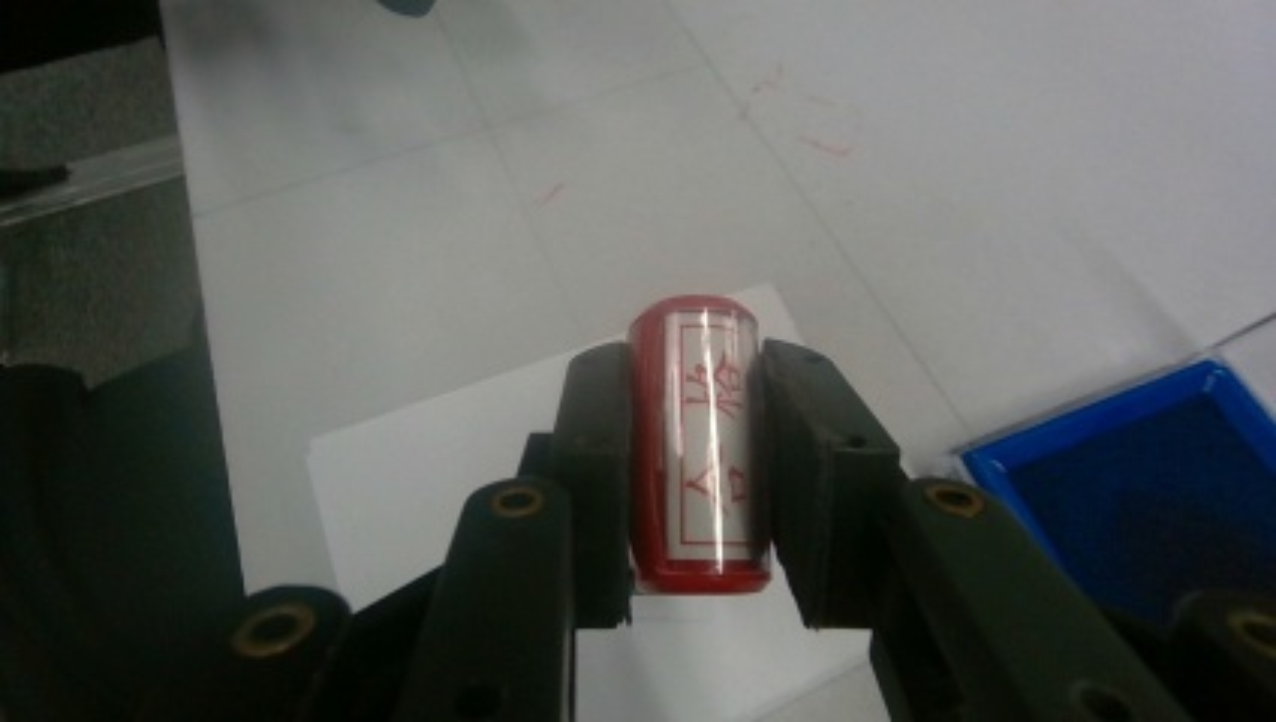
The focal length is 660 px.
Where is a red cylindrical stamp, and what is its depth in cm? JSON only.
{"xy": [696, 533], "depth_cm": 8.8}
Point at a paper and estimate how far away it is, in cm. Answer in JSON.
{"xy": [714, 657], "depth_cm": 15.9}
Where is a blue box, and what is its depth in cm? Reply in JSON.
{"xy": [1136, 479], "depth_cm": 16.6}
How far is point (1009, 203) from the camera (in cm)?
22.7
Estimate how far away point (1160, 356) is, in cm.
19.9
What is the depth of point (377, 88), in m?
0.251
